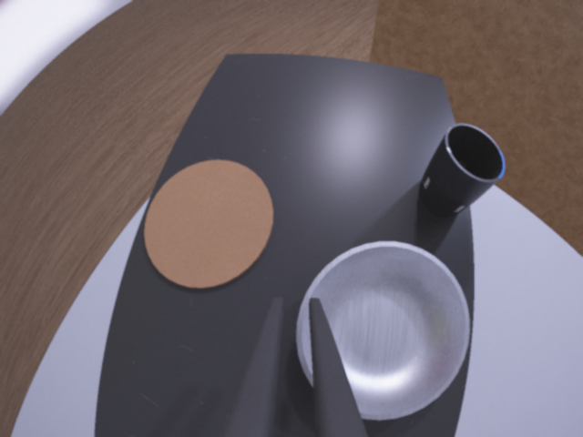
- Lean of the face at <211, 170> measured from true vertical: 90 deg
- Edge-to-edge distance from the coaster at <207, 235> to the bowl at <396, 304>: 4.7 cm
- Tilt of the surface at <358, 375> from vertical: 66 deg
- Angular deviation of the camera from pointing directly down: 24 deg
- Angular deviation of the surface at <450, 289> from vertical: 25 deg
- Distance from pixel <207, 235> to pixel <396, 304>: 13.9 cm
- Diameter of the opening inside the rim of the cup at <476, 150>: 4.3 cm
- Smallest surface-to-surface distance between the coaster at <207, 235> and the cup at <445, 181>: 11.3 cm
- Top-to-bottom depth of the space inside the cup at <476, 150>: 5.8 cm
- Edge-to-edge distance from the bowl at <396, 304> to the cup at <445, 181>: 4.2 cm
